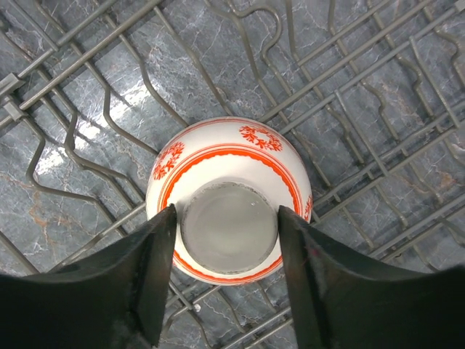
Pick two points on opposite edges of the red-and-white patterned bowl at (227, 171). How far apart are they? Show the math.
Physical size ≈ 9.8 cm
Edges: (190, 126), (271, 272)
Size in the image = √((271 − 190)² + (272 − 126)²) = 167 px
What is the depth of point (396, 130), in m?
0.205
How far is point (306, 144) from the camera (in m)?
0.203
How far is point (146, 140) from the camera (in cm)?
20.1
